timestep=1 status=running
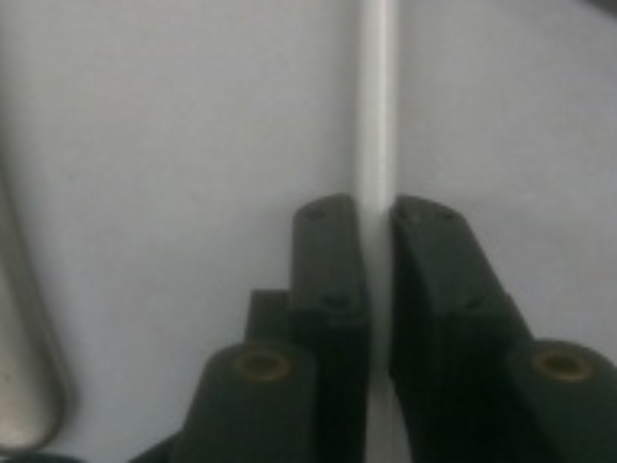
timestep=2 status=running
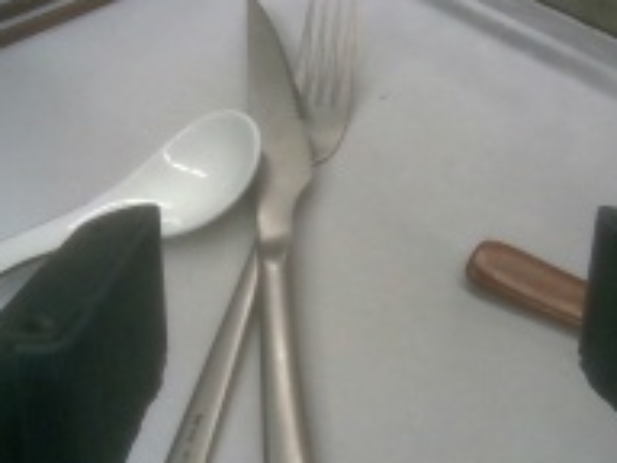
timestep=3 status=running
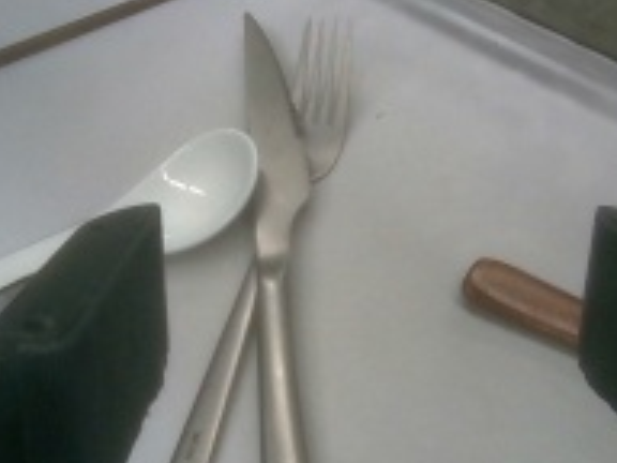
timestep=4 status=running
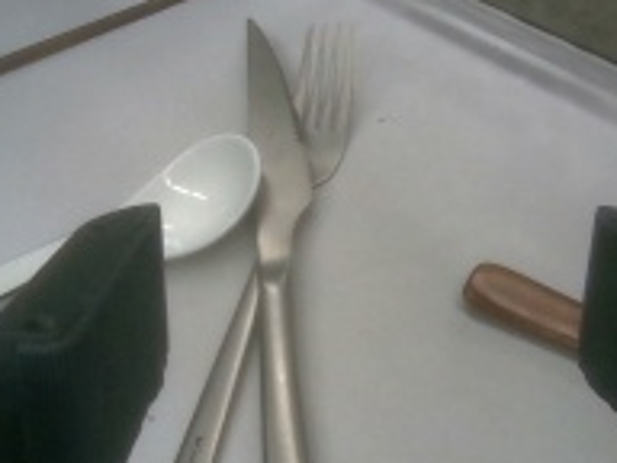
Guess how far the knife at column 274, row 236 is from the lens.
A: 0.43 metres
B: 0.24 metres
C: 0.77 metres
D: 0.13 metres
B: 0.24 metres
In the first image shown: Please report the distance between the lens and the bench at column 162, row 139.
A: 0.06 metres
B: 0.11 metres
B: 0.11 metres
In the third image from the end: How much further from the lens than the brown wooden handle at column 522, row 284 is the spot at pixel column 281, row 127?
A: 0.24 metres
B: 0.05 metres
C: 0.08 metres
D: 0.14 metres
B: 0.05 metres
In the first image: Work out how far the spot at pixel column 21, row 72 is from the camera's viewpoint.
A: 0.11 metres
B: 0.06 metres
A: 0.11 metres
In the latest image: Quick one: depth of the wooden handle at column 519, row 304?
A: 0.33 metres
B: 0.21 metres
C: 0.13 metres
B: 0.21 metres
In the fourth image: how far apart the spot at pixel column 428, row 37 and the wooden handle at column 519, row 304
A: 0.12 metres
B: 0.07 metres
A: 0.12 metres
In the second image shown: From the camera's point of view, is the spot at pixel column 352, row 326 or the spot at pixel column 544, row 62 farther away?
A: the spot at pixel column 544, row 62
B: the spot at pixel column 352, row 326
A: the spot at pixel column 544, row 62
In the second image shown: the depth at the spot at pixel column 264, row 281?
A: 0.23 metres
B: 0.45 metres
A: 0.23 metres
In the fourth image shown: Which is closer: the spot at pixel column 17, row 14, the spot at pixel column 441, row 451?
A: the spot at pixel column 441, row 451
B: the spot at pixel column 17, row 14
A: the spot at pixel column 441, row 451
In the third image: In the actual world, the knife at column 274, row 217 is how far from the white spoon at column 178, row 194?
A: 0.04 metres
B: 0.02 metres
A: 0.04 metres
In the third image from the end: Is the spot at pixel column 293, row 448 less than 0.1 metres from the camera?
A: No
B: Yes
A: No
